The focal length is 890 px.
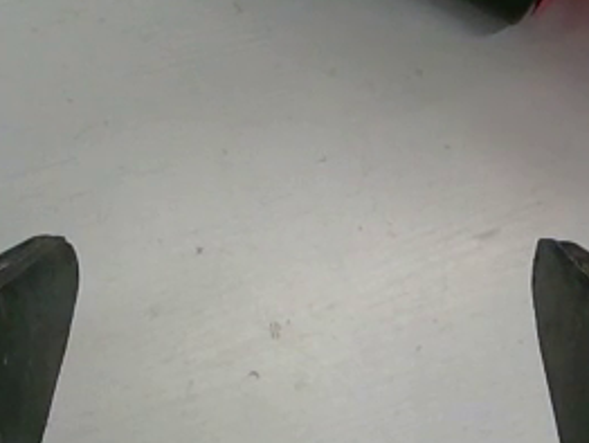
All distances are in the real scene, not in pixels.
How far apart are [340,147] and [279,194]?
0.117ft

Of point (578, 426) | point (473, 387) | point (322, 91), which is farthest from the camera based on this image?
point (322, 91)

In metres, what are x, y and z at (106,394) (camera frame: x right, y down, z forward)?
(-0.072, 0.066, 0.348)

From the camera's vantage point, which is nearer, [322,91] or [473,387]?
[473,387]

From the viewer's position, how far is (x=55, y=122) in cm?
37.8

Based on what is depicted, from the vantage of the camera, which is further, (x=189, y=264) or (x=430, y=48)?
(x=430, y=48)

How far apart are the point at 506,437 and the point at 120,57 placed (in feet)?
0.76

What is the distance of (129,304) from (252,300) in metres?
0.05

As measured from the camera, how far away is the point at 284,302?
0.37 m

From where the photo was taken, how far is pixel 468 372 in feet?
1.21

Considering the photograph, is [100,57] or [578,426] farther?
[100,57]

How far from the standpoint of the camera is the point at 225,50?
0.40m

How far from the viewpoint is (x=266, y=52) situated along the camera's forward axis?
40.0 cm

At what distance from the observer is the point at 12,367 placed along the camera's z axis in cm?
12.7

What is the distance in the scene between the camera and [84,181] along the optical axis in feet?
1.22

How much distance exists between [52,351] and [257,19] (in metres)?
0.29

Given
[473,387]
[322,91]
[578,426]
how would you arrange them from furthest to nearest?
[322,91] → [473,387] → [578,426]

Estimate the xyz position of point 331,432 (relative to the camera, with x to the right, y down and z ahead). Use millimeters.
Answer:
(15, 83, 354)

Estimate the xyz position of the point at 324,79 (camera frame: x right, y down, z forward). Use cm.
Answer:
(1.4, -6.5, 40.0)

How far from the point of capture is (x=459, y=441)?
35.8cm

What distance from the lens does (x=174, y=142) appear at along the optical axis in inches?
15.04

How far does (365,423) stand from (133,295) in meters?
0.11

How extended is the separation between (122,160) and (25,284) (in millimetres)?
250
